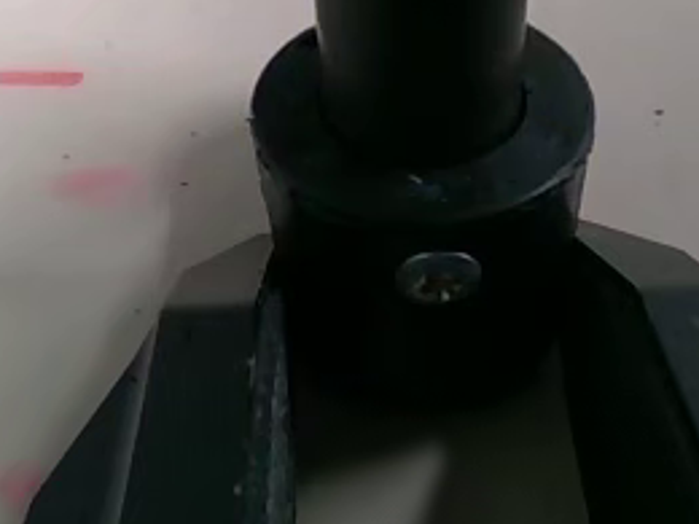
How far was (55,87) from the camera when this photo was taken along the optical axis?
0.401ft

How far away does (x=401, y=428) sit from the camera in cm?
9.6

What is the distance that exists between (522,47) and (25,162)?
6.1 cm

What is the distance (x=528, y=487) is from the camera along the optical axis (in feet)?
0.312

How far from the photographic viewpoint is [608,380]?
0.081 metres

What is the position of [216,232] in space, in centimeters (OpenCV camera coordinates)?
(-1.4, -0.3, 11.0)

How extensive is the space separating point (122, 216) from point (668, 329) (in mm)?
60

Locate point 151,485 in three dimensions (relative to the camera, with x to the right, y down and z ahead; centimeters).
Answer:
(-1.2, 1.3, 6.6)

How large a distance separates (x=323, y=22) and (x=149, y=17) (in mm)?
60

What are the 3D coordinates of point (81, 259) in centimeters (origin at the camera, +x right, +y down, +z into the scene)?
(-2.7, 0.0, 10.8)

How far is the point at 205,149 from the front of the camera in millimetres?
117

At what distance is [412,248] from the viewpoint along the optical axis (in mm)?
78

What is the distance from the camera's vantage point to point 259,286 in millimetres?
82

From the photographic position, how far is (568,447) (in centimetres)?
9.7

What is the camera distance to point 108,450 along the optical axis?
0.227 feet

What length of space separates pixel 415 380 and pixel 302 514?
1.5cm
